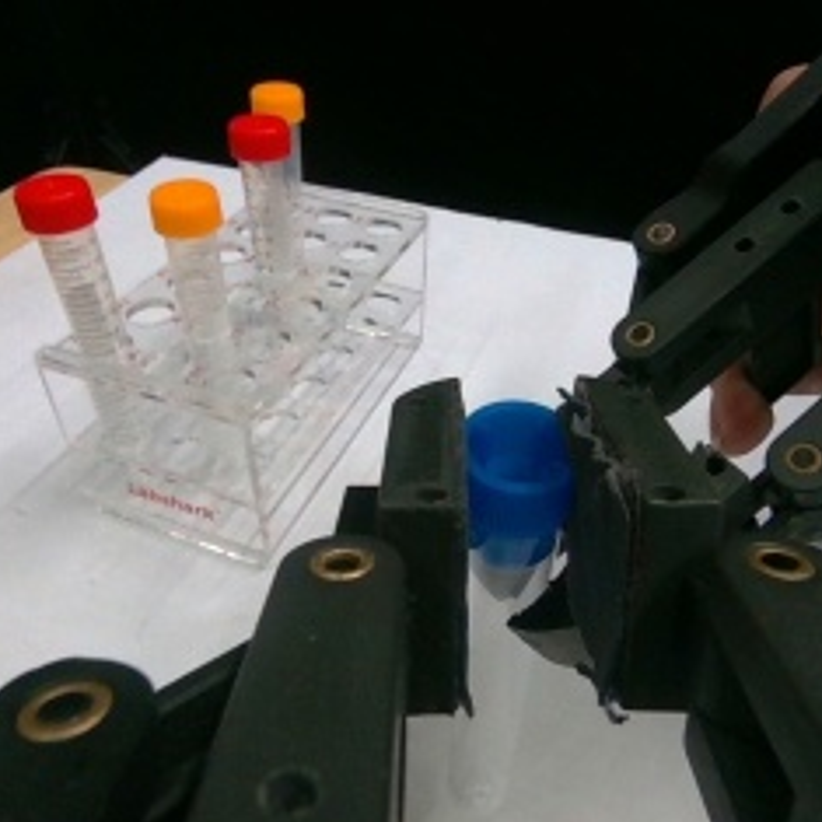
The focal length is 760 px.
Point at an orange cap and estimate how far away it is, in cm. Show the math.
Pixel: (183, 201)
Edges: (152, 208), (218, 208)
Apparent size = 218 - 152 = 66 px
True size ≈ 1.9 cm
Distance from the camera = focal length · true size / apparent size = 760 · 1.9 / 66 = 21.9 cm
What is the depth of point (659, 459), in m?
0.079
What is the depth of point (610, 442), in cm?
8.4
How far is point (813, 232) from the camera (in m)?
0.132
